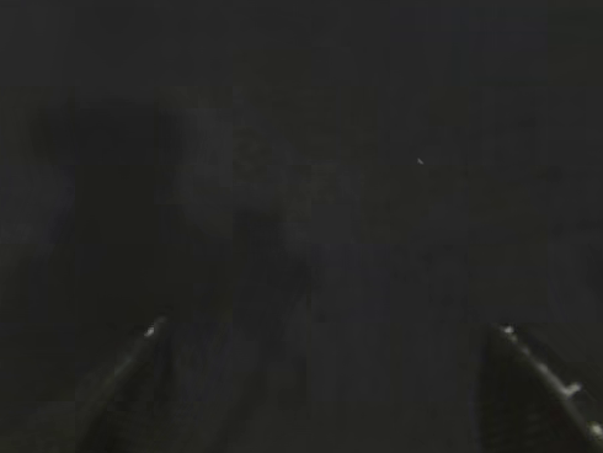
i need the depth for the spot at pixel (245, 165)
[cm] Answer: I'd estimate 31.2cm.
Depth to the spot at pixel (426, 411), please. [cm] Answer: Approximately 28.3cm.
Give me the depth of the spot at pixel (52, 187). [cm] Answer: Somewhere near 31.1cm.
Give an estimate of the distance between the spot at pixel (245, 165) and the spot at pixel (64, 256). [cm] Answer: Roughly 10.0cm.
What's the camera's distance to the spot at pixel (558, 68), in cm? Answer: 31.8cm from the camera.
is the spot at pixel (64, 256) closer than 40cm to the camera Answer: Yes.
